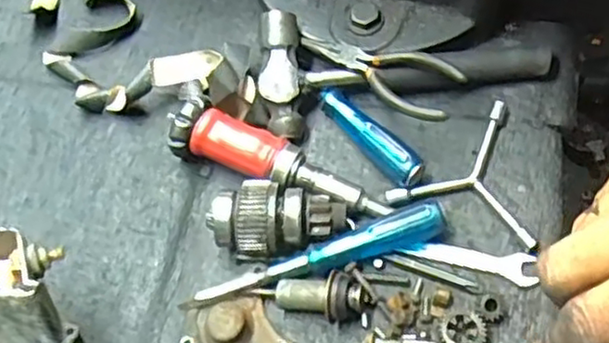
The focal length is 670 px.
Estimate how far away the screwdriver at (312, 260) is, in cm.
48.5
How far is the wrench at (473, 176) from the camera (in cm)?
53.6
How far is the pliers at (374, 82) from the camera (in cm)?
54.7
